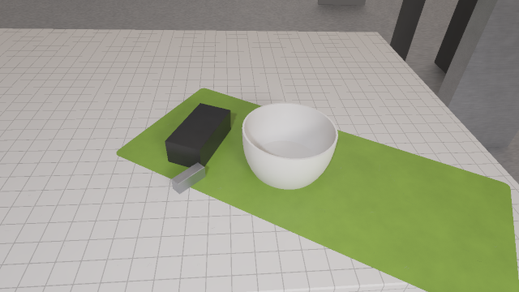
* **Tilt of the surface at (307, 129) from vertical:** 11 deg
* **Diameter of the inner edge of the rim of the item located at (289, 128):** 14.8 cm
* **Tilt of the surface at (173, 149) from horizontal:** 90 deg
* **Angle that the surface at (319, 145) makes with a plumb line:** 18 deg
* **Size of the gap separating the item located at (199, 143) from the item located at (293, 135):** 5.3 cm
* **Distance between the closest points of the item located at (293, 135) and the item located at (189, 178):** 6.9 cm
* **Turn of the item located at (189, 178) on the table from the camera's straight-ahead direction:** 39 deg
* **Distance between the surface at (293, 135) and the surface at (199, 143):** 18.1 cm
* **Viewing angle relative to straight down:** 51 deg
